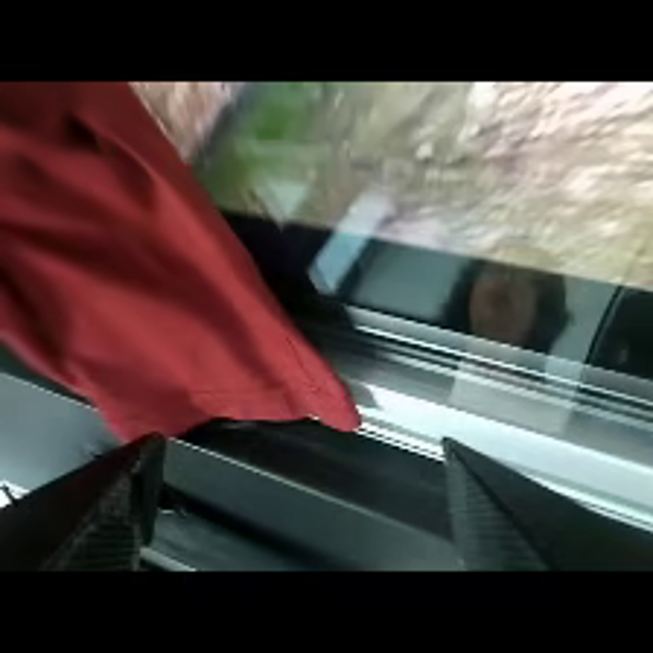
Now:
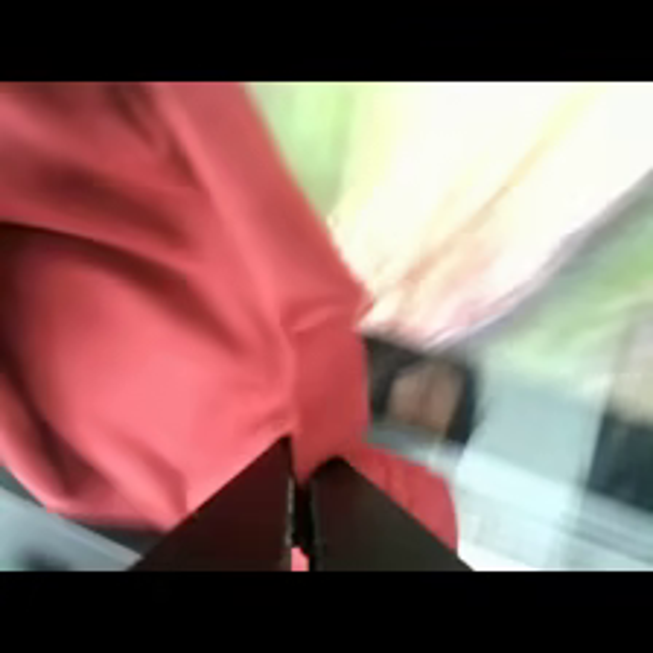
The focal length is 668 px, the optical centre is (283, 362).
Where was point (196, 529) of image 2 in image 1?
on the gripper
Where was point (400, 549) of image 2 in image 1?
on the gripper
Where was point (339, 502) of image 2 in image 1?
on the gripper
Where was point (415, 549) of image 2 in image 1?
on the gripper
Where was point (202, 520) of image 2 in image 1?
on the gripper
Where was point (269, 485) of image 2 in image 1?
on the gripper
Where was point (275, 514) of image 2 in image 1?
on the gripper
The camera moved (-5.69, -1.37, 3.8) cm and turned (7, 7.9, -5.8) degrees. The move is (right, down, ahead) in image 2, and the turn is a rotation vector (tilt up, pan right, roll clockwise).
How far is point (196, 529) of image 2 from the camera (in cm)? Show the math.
Same point in image 1: it moves with the camera, so can't triangulate
Depth by eye ≈ 11.0 cm
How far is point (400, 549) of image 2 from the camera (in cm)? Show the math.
Same point in image 1: it moves with the camera, so can't triangulate
Depth by eye ≈ 10.4 cm
